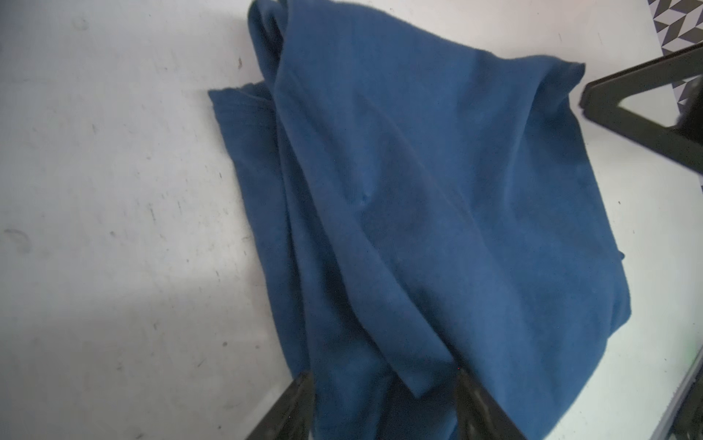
gripper approach offset of the blue cloth at pixel (x=440, y=255)	0.8 inches
the blue cloth at pixel (x=440, y=255) alignment move from the gripper axis	Right: 1.2 inches / up: 1.4 inches
